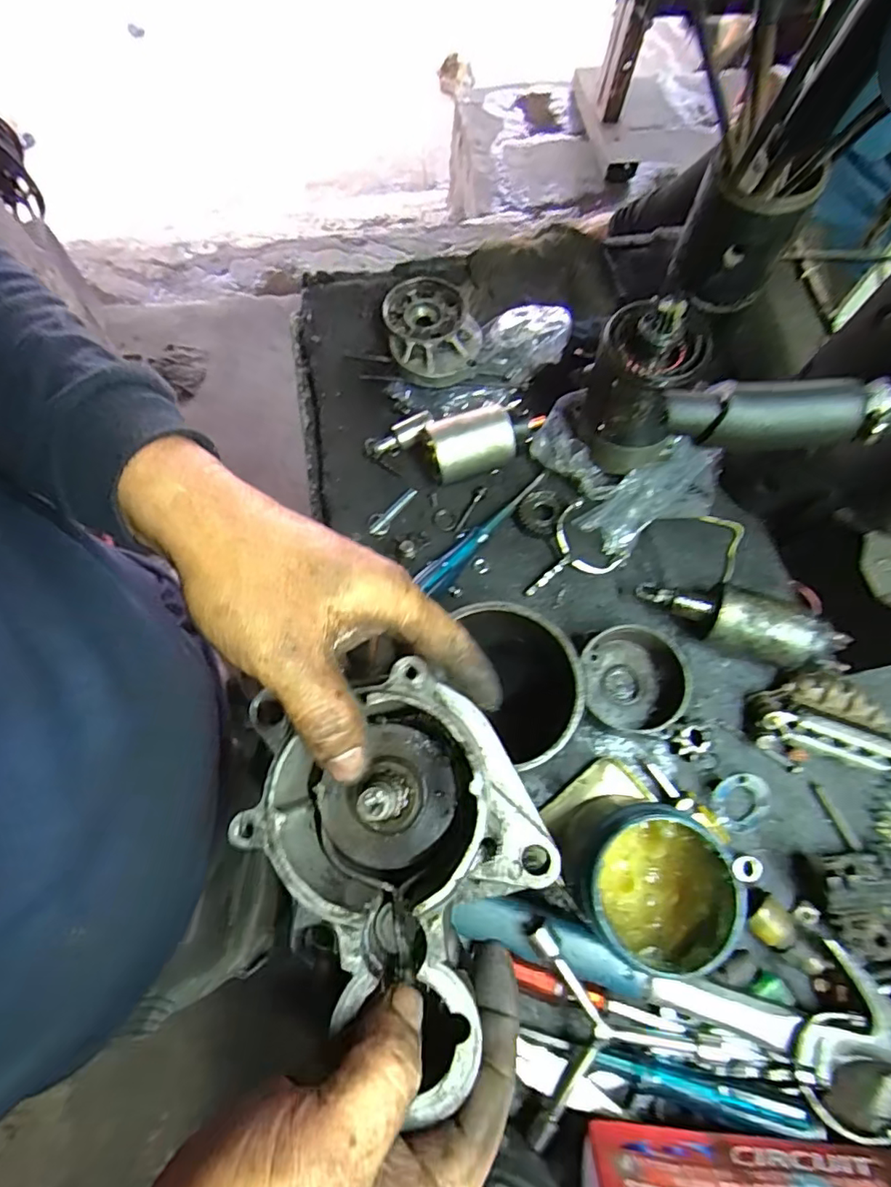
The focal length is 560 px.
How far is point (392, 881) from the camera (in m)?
0.203
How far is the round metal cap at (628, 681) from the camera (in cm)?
43.6
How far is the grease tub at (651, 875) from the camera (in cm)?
36.7
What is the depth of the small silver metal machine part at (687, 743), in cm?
42.8
